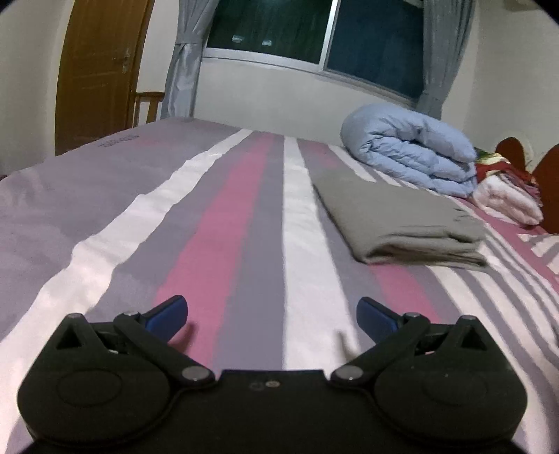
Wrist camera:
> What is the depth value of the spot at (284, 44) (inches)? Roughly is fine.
The camera is 54 inches from the spot at (284, 44).
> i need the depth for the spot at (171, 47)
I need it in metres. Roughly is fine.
1.25 metres or so.
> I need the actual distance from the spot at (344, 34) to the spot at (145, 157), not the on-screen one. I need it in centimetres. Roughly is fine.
About 166 centimetres, straight-line.
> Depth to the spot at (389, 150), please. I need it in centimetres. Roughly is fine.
About 80 centimetres from the camera.
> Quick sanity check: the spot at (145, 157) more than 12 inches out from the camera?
Yes
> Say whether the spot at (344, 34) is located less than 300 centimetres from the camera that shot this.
Yes
